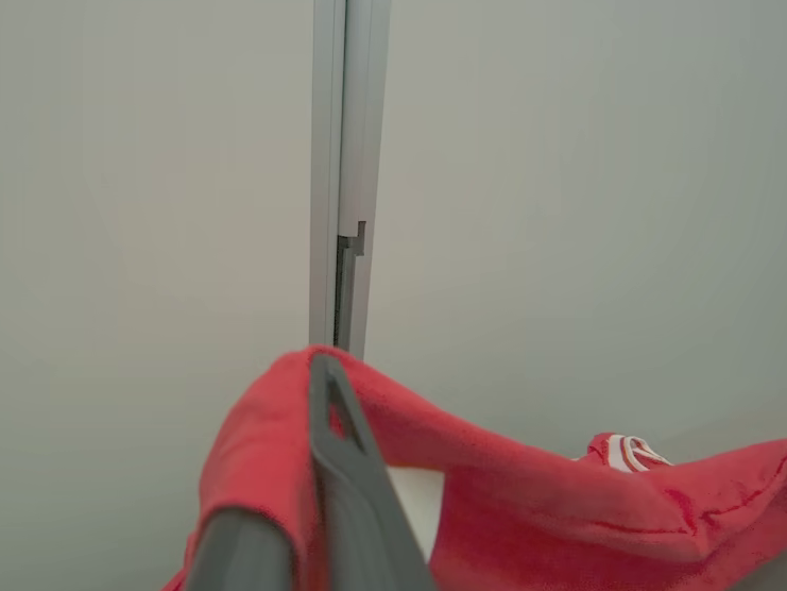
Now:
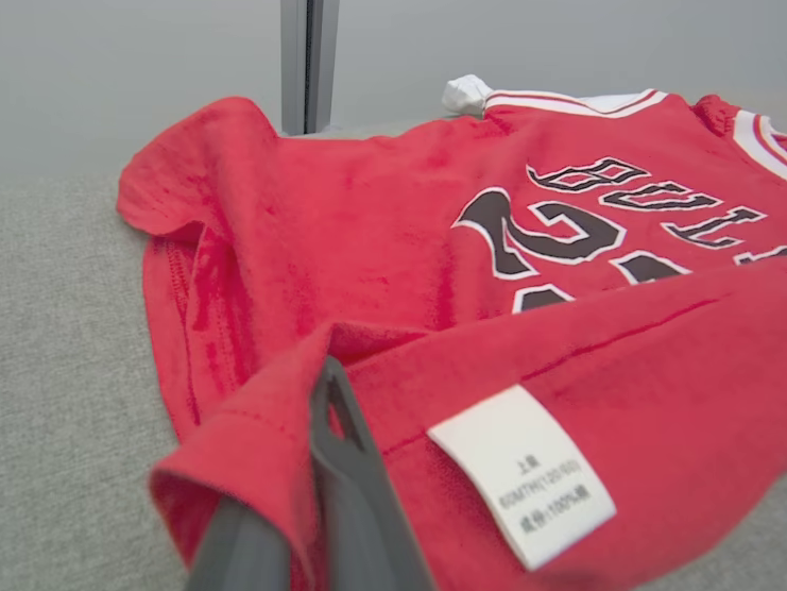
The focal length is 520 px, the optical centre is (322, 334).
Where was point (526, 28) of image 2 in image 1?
[556, 354]
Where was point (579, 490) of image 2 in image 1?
out of view
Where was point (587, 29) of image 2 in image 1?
[614, 348]
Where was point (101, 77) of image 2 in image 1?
[136, 436]
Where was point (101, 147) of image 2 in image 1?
[127, 498]
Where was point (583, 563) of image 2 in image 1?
out of view
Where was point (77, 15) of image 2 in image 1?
[119, 385]
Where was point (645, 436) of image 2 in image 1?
out of view
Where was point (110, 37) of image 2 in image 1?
[151, 401]
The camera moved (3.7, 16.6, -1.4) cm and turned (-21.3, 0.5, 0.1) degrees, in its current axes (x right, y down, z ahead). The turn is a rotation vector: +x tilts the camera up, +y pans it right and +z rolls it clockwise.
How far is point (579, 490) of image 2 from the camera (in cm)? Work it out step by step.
In image 1: out of view, so can't triangulate
Estimated depth ≈ 10.7 cm
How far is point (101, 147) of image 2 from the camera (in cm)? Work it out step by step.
In image 1: (127, 498)
Lens distortion: small
Without the rotation = (127, 498) rotated by (21.3, -0.5, -0.1) degrees = (131, 300)
Parallax in y = 300 - 147 = 153 px
Pixels from centre = 300 - 334 = -34 px
Depth = (focal length * move down - pixels from centre * move ahead) / parallax = (520 * 16.6 - (-34) * (-1.4)) / 153 = (8632 - 47.6) / 153 = 8584.4 / 153 = 56.1 cm
